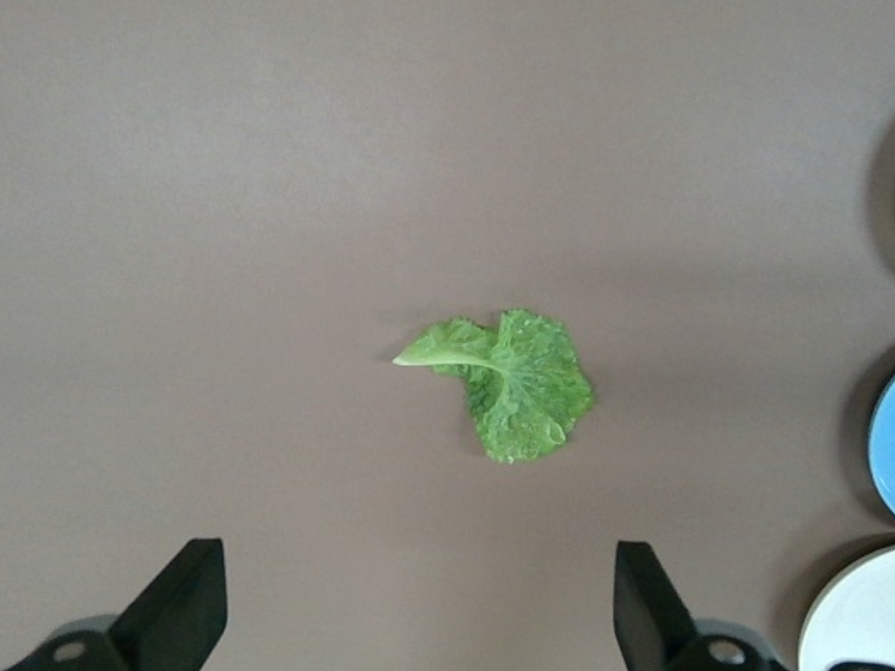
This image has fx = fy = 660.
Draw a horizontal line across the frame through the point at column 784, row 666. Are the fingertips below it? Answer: No
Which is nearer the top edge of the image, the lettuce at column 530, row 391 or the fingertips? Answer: The lettuce at column 530, row 391
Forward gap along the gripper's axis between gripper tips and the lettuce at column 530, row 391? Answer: 41.0 cm
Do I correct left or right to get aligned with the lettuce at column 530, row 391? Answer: Right
